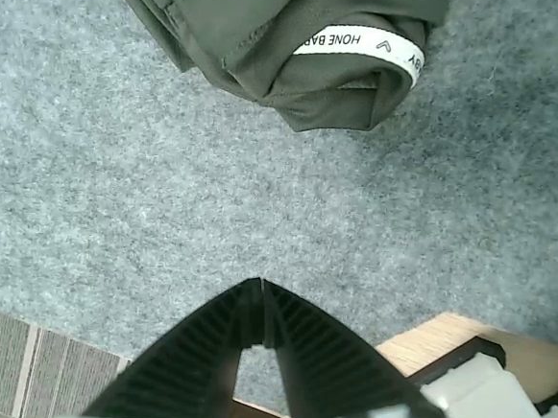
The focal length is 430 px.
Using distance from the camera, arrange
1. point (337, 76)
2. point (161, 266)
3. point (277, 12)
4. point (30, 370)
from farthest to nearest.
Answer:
point (30, 370) → point (161, 266) → point (337, 76) → point (277, 12)

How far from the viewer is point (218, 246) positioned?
0.21m

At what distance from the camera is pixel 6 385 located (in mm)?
1175

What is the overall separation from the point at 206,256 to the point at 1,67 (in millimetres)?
128

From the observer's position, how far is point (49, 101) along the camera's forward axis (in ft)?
0.67

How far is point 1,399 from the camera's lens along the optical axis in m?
1.19

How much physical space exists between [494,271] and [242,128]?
132mm

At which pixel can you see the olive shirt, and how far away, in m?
(300, 42), 0.169 m

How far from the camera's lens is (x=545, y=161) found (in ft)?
0.60

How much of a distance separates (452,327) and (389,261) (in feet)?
0.17

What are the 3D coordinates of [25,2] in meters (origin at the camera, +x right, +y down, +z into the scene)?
(-0.111, -0.090, 0.193)

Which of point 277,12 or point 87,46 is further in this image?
point 87,46

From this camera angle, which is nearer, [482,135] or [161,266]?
[482,135]

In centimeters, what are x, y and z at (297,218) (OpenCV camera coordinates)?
(0.9, 0.4, 20.4)

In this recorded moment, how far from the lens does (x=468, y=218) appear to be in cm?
19.2

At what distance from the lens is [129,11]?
189 millimetres

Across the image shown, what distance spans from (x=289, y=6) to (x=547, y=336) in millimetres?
183

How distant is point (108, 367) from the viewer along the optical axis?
111.1 centimetres
